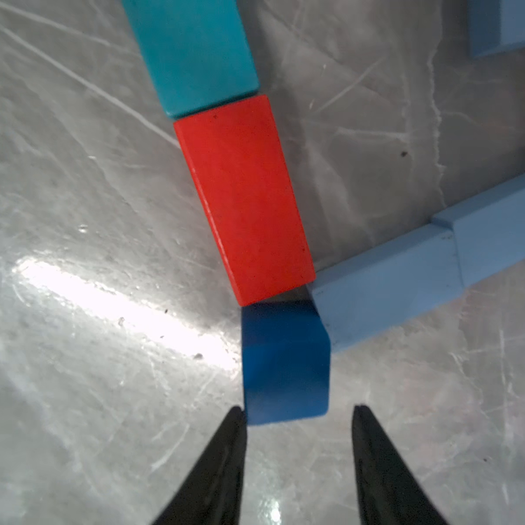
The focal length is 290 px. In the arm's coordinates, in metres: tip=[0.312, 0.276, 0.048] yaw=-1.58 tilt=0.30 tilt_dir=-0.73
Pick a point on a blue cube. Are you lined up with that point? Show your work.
Blue cube: at (284, 363)
Spot straight below the gripper: (294, 416)
Offset right in the image ≈ -0.003 m
Offset up in the image ≈ 0.019 m
Image right, in the arm's axes = (cos(yaw), sin(yaw)) = (cos(-1.58), sin(-1.58)) = (-0.009, -1.000)
Image up, in the arm's axes = (-sin(yaw), cos(yaw)) = (1.000, -0.009)
Move = offset right * image right + offset up * image up = -0.003 * (-0.009, -1.000) + 0.019 * (1.000, -0.009) = (0.019, 0.003) m
New position = tip + move = (0.312, 0.276) + (0.019, 0.003) = (0.331, 0.279) m
Distance to move = sqrt(0.019^2 + 0.003^2) = 0.019 m
Lined up (within 0.02 m)? 0.019 < 0.02, so yes
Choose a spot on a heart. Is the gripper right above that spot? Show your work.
Heart: at (244, 195)
Spot straight below the gripper: (294, 416)
Offset right in the image ≈ -0.015 m
Offset up in the image ≈ 0.068 m
Image right, in the arm's axes = (cos(yaw), sin(yaw)) = (cos(-1.58), sin(-1.58)) = (-0.009, -1.000)
Image up, in the arm's axes = (-sin(yaw), cos(yaw)) = (1.000, -0.009)
Move = offset right * image right + offset up * image up = -0.015 * (-0.009, -1.000) + 0.068 * (1.000, -0.009) = (0.068, 0.014) m
New position = tip + move = (0.312, 0.276) + (0.068, 0.014) = (0.380, 0.290) m
Distance to move = sqrt(0.068^2 + 0.014^2) = 0.069 m
Lined up (within 0.02 m)? 0.069 >= 0.02, so no
